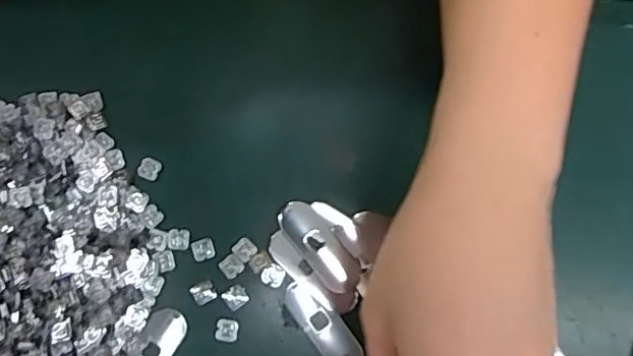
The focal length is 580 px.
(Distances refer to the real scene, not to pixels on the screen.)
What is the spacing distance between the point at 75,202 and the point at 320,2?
16.6 centimetres

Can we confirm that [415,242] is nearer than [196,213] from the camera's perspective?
Yes

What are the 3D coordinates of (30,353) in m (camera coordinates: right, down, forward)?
(-0.134, 0.082, 0.259)

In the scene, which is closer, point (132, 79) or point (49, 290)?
point (49, 290)

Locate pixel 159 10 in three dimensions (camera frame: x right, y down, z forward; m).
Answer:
(-0.085, -0.090, 0.299)

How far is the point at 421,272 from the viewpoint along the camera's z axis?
0.219 m

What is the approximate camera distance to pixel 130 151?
28.8 cm

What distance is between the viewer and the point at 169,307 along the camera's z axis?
0.278 metres

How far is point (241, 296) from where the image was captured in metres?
0.284

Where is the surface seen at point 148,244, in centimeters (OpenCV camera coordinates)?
(-8.4, 3.3, 28.0)

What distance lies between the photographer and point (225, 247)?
28.6 cm

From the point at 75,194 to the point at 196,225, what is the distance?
6.2 centimetres

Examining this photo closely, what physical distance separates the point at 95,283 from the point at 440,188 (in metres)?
0.167

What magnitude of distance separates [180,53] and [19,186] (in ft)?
0.352

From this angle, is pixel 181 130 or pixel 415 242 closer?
pixel 415 242

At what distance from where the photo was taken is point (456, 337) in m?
0.207

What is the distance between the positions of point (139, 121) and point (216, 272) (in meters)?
0.087

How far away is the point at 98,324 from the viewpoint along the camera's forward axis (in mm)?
269

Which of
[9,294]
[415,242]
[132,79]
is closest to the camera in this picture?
[415,242]

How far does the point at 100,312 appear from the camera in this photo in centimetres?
26.9

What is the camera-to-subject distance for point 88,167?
0.918 feet

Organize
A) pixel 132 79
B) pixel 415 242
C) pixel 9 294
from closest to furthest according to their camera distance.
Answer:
pixel 415 242 < pixel 9 294 < pixel 132 79

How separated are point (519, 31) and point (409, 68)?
0.079 m
